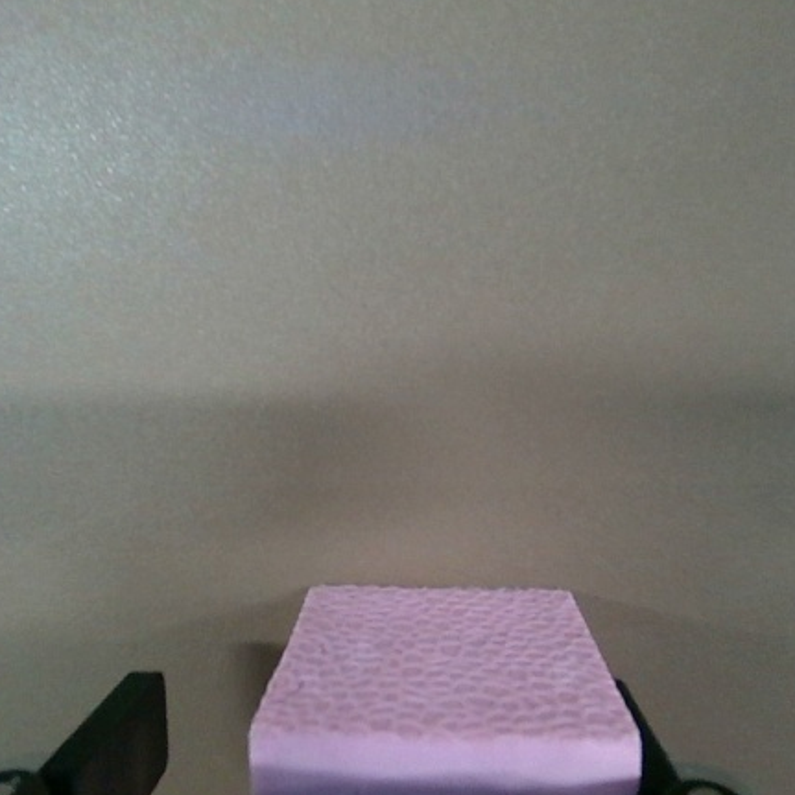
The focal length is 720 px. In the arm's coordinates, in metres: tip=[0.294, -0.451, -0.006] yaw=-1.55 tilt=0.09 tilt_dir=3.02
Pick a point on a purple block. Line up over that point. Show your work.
Purple block: pixel (443, 733)
Spot straight below the gripper: (378, 708)
Offset right in the image ≈ 0.015 m
Offset up in the image ≈ 0.028 m, after correcting for the viewing angle (in raw pixels, the point is below the landing spot)
Image right, in the arm's axes = (cos(yaw), sin(yaw)) = (cos(-1.55), sin(-1.55)) = (0.021, -1.000)
Image up, in the arm's axes = (-sin(yaw), cos(yaw)) = (1.000, 0.021)
Move = offset right × image right + offset up × image up = 0.015 × (0.021, -1.000) + 0.028 × (1.000, 0.021) = (0.028, -0.014) m
Goal = tip + move = (0.294, -0.451) + (0.028, -0.014) = (0.322, -0.465) m
Length of the move = √(0.028² + (-0.014)²) = 0.031 m
Lined up before moving (within 0.02 m)? 0.031 ≥ 0.02, so no
